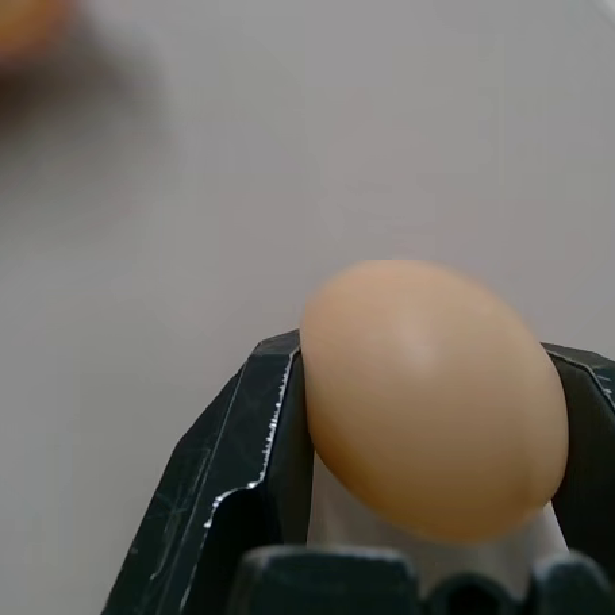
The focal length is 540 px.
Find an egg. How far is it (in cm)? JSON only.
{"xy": [435, 402], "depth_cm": 7.2}
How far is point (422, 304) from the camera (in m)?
0.079
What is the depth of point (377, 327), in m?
0.077
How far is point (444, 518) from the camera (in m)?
0.073
